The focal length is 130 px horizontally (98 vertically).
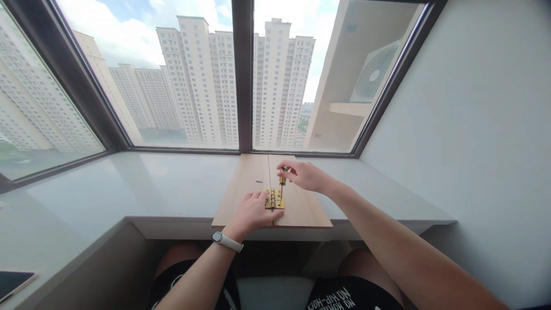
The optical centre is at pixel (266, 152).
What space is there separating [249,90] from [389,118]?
723 millimetres

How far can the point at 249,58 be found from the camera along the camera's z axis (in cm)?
58.0

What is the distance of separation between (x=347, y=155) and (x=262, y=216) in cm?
84.1

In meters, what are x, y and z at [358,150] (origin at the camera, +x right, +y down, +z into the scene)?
(0.600, -0.021, 0.873)

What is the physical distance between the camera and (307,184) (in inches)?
11.39

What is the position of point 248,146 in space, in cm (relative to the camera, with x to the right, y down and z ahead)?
(-10.7, -5.6, 81.8)

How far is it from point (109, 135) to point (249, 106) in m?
0.859

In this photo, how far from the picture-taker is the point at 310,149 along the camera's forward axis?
191.8 cm

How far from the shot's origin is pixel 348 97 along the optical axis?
1.407m

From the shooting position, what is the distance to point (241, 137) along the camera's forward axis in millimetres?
787

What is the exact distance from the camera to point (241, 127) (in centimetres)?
75.0

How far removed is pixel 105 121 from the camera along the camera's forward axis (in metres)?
0.751

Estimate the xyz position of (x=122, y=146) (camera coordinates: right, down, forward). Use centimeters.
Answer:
(-92.7, -5.3, 86.2)

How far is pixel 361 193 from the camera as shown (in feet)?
2.823

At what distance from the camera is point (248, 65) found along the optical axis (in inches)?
23.29

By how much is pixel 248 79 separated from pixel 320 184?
26.03 inches
